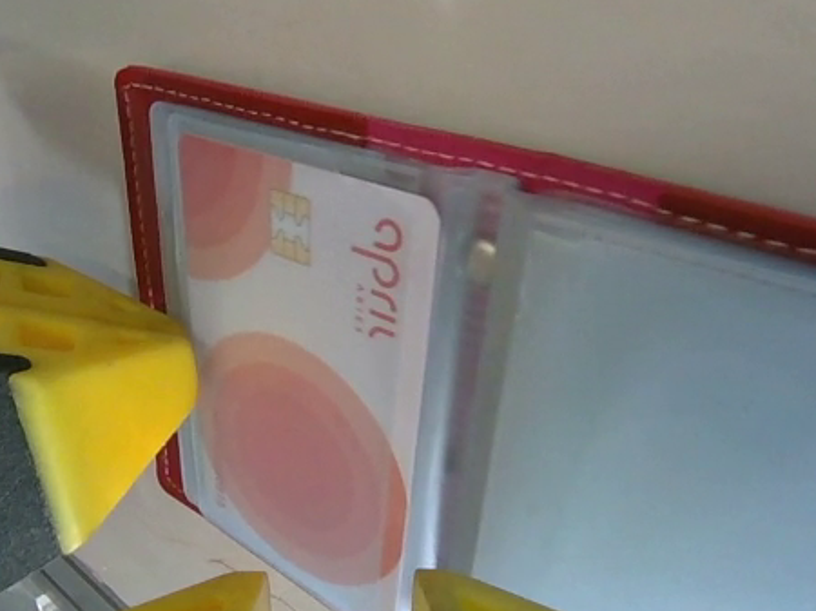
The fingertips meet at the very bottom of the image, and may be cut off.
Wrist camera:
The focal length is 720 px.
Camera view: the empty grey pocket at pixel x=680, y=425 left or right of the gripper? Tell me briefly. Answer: Right, that's it.
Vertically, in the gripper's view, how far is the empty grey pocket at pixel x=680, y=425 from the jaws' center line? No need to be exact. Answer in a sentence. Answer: It's 27mm up.
